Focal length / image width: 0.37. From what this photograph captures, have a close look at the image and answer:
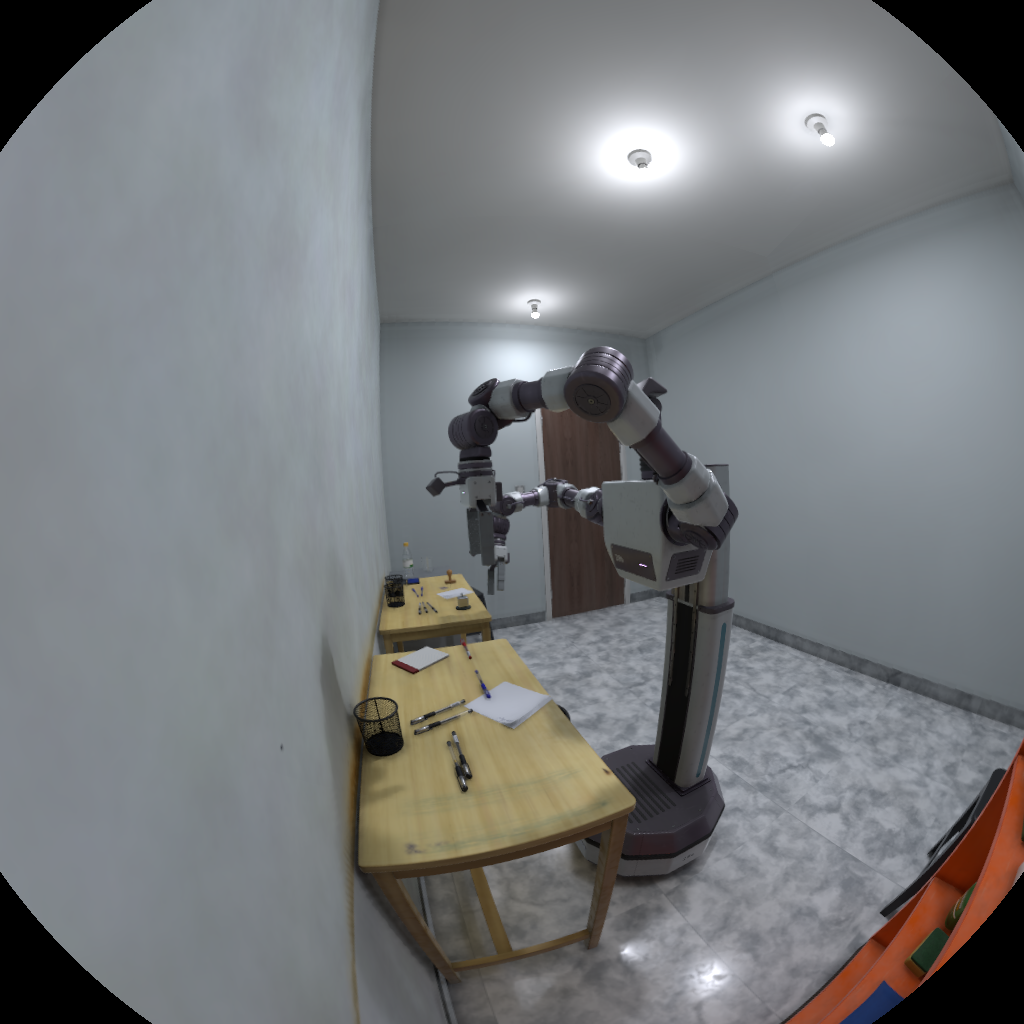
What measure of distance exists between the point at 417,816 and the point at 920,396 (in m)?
2.659

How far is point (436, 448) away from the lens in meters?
2.978

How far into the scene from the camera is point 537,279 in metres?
2.301

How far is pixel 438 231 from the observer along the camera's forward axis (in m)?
1.652

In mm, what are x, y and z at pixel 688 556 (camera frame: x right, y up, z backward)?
(398, -100, -783)

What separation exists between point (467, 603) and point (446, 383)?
6.745 feet

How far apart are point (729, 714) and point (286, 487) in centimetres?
215.0

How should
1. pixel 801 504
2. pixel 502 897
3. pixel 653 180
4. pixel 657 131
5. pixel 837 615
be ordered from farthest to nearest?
pixel 801 504 → pixel 837 615 → pixel 653 180 → pixel 657 131 → pixel 502 897

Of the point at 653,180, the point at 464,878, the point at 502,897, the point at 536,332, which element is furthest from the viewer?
the point at 536,332

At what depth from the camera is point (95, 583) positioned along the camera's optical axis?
0.325 ft

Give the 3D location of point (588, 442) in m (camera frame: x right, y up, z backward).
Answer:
(0.698, 0.634, -3.355)

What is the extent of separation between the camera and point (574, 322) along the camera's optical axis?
3098 mm

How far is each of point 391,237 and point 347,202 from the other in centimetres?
113.2

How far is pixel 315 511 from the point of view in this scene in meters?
0.616

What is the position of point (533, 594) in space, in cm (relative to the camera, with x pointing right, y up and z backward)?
(19.0, -73.1, -328.6)

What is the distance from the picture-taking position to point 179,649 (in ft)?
0.545

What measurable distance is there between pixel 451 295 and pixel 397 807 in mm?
2899

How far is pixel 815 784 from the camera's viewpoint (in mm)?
895

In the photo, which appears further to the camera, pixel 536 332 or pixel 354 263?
pixel 536 332

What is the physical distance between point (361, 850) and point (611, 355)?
852 mm

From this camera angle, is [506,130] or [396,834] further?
[506,130]

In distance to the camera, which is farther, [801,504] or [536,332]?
[536,332]

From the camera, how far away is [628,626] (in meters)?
3.007
